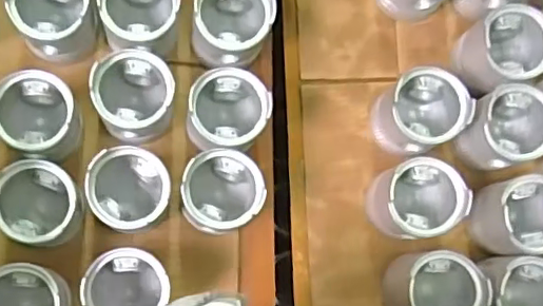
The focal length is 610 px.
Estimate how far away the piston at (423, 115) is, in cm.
69.5
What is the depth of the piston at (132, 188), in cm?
65.8
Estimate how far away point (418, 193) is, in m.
0.641
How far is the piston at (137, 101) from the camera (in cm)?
67.6
